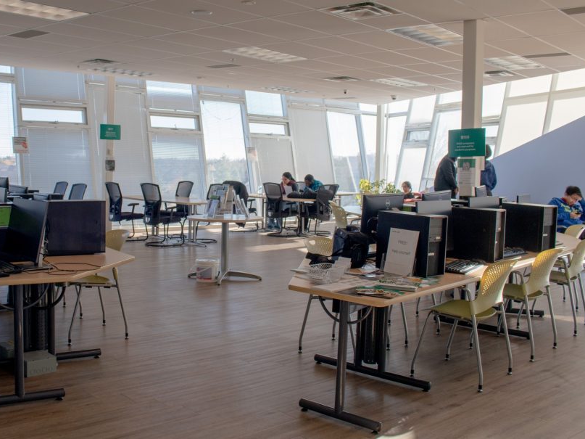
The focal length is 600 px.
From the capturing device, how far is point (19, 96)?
11.6 meters

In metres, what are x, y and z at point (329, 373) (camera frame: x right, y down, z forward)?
(0.26, 1.08, 4.24)

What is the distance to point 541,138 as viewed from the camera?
11.2 m

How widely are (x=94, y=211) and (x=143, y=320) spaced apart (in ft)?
4.94

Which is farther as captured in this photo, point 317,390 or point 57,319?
point 57,319

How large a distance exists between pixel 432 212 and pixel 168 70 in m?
6.95

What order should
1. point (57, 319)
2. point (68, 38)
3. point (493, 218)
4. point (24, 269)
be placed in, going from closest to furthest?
point (24, 269) < point (493, 218) < point (57, 319) < point (68, 38)

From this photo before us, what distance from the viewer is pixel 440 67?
9339 mm

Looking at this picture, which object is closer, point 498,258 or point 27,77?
point 498,258

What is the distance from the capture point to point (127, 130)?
12940mm

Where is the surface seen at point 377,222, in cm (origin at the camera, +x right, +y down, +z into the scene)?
(59, 2, 422)

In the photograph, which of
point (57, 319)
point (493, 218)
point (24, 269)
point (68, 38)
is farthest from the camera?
point (68, 38)

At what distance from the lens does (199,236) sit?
1187 centimetres

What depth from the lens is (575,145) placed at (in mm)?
10660

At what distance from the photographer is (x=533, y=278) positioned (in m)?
4.73

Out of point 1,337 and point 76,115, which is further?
point 76,115

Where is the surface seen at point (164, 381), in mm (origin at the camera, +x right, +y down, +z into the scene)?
(-848, 1075, 3932)

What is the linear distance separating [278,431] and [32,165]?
33.3 feet

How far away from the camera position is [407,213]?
3957 mm

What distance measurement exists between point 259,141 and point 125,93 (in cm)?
371

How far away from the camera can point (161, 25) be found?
6544 millimetres

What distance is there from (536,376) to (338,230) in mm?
1758

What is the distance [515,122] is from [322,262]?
1077 centimetres
